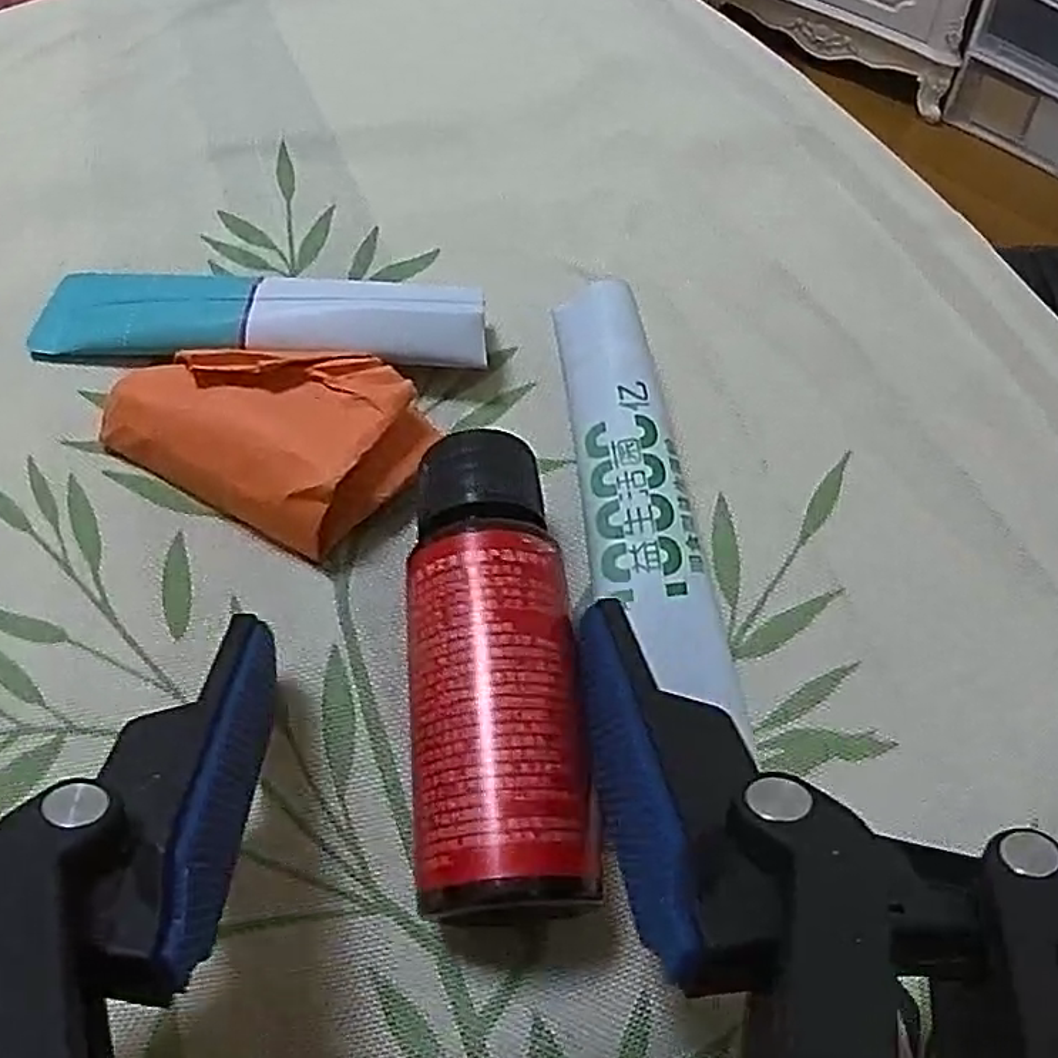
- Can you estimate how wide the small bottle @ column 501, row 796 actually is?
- Approx. 0.021 metres.
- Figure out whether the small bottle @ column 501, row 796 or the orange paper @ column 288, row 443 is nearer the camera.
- The small bottle.
